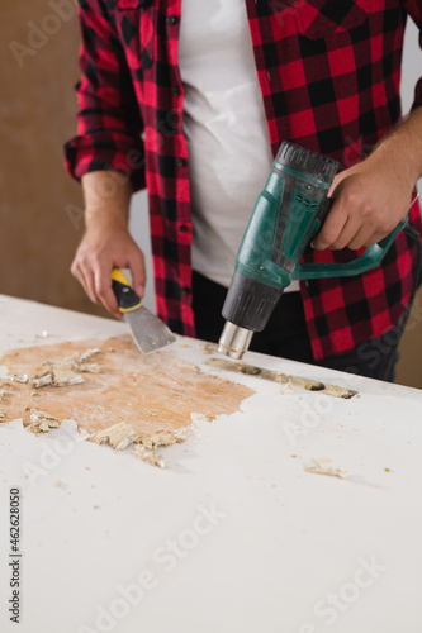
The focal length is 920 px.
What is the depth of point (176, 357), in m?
1.177
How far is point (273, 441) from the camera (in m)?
0.995
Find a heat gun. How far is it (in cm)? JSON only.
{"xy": [284, 243], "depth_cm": 103.0}
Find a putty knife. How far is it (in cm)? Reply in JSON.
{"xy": [140, 317], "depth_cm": 120.2}
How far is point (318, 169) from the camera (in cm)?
99.8
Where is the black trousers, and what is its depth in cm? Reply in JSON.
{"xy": [292, 334], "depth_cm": 129.2}
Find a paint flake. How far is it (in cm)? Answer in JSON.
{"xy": [113, 436], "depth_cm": 99.6}
